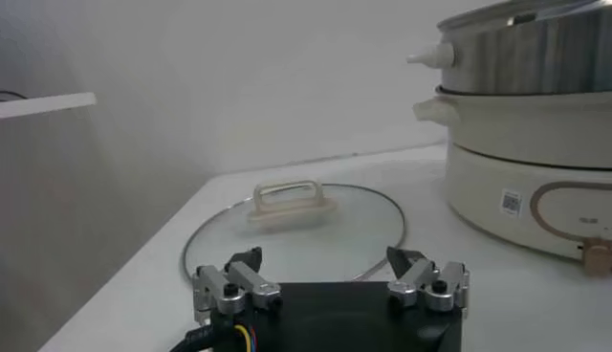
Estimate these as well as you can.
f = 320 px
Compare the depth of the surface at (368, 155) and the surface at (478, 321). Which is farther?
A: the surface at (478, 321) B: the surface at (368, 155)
B
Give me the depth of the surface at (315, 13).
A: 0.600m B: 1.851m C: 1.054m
A
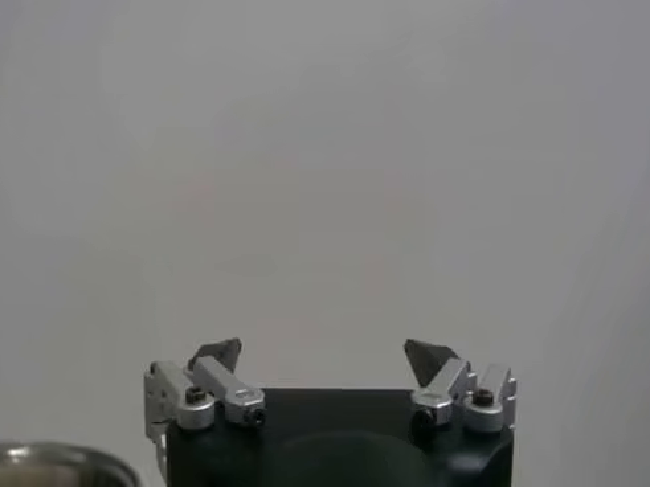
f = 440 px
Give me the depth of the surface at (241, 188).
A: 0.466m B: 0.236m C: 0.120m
A
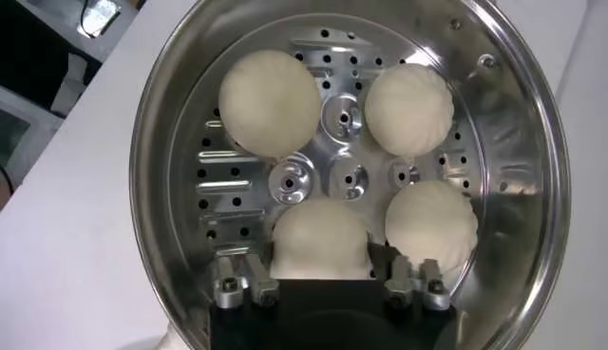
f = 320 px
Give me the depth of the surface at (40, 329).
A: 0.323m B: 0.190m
A
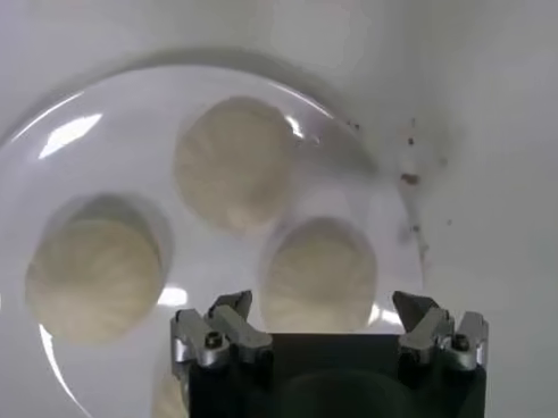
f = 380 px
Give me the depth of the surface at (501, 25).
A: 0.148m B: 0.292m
B
